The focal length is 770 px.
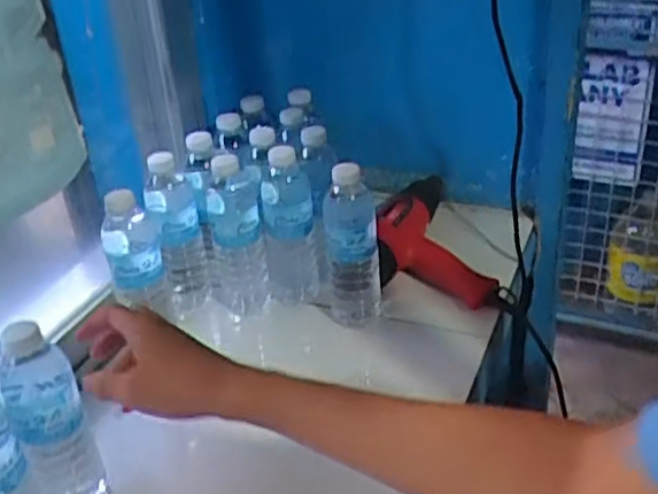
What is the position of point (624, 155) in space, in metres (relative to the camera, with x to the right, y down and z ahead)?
(0.791, -0.245, 2.047)

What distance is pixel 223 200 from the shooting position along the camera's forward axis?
988 mm

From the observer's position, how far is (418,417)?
483 mm

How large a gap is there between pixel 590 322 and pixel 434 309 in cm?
167.9

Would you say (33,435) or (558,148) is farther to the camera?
(558,148)

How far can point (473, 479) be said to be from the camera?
0.44 m

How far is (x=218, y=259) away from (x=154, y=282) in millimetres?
110

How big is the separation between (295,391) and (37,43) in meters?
0.47

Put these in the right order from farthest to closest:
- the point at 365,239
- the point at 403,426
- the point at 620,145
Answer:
1. the point at 620,145
2. the point at 365,239
3. the point at 403,426

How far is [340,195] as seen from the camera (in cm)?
89.6

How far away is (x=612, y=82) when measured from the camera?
6.356 ft

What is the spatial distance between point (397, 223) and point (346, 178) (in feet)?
0.59

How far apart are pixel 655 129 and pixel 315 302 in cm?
144.3

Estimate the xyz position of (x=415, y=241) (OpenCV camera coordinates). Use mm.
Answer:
(121, -7, 1082)

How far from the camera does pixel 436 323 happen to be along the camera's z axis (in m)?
1.03

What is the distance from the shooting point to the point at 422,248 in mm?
1087

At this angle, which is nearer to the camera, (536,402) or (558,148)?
(558,148)

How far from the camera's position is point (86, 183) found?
1.06 meters

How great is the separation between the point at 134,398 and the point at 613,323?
2.33 m

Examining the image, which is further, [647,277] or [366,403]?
[647,277]

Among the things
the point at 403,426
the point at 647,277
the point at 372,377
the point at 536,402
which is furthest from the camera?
the point at 647,277

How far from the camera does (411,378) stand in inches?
40.23

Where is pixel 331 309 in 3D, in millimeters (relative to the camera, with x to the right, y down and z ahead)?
(3, 83, 1028)
